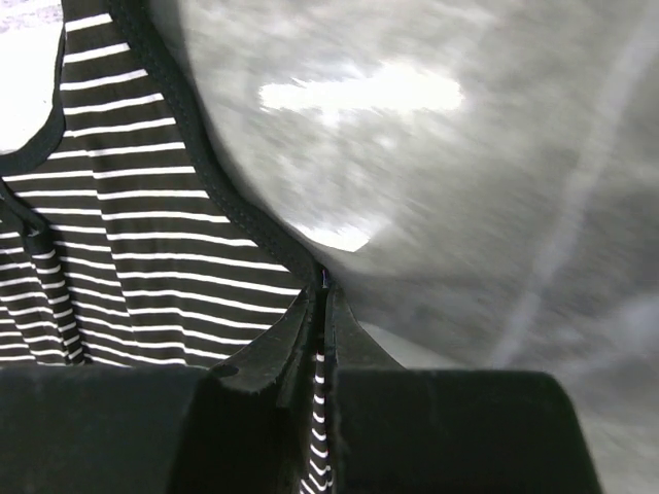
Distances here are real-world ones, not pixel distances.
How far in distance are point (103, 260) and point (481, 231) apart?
0.180 meters

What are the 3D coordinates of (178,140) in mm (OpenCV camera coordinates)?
(-62, -41, 158)

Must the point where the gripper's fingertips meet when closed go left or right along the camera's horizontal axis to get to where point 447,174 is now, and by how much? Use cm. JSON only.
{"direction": "right", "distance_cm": 3.7}

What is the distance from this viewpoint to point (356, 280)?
145 mm

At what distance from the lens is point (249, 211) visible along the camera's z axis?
152 millimetres

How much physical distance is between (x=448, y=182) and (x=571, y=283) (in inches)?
1.76

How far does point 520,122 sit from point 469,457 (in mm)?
98

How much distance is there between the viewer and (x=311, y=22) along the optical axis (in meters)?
0.122

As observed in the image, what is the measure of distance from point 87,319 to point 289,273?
14.9cm

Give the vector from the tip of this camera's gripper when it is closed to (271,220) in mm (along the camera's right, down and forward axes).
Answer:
(-20, -28, 3)

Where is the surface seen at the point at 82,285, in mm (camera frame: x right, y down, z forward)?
(-139, 22, 218)

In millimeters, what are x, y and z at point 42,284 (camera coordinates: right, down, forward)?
(-160, 21, 217)

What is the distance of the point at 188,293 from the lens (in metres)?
0.183

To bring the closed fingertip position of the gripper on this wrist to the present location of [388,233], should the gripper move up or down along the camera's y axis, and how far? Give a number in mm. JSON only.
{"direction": "up", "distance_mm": 22}

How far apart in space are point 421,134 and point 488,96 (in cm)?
2.0

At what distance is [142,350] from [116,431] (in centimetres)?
20.8

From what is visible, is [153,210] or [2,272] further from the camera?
[2,272]

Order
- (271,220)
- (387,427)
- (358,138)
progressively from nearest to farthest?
1. (387,427)
2. (358,138)
3. (271,220)

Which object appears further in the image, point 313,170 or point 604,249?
point 313,170

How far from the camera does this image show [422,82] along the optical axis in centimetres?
11.3

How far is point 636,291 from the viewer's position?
10.6cm

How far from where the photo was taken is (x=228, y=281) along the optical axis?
17.0 centimetres

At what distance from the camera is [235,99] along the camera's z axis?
143mm

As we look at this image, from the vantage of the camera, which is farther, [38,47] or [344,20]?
[38,47]

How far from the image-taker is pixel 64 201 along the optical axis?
19.8cm

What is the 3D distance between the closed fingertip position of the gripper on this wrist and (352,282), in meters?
0.012

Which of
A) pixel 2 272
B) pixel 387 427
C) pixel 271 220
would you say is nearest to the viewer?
pixel 387 427
